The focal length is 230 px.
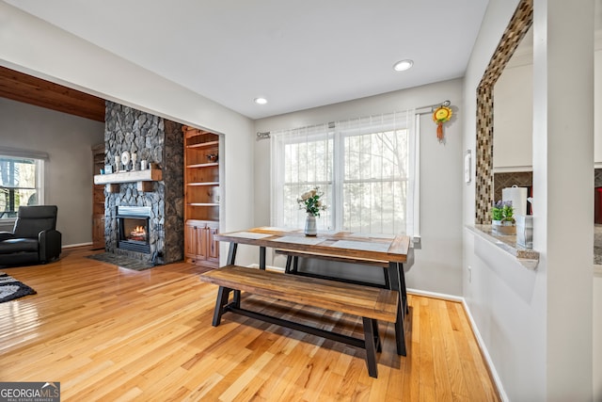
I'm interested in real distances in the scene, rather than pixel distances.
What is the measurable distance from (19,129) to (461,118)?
7.97 meters

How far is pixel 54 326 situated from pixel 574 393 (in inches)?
135

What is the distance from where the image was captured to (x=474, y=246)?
2076 mm

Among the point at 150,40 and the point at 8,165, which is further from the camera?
the point at 8,165

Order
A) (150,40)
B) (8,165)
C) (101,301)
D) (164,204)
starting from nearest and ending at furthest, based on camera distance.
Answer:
(150,40)
(101,301)
(164,204)
(8,165)

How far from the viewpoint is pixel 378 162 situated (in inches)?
113

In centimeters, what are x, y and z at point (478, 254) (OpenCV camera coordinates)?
(148, 45, 194)

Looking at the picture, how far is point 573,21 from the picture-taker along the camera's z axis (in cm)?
85

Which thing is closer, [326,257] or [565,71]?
[565,71]

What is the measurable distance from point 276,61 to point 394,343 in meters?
2.74

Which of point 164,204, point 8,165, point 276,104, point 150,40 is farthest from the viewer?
point 8,165

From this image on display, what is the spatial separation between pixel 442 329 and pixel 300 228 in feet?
6.06

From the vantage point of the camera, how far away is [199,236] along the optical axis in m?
4.14

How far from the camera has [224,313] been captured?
2.23 m

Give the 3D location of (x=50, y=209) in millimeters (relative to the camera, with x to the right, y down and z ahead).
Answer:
(-4736, 160, 4398)

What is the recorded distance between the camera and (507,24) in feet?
4.17

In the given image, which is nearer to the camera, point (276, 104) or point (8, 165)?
point (276, 104)

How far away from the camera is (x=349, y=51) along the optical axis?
212 cm

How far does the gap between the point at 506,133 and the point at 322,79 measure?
6.02 ft

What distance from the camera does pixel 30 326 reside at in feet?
6.75

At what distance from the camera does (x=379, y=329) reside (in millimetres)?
2090

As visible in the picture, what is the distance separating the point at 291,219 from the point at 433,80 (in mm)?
2487

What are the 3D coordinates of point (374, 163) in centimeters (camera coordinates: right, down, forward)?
(92, -47, 290)
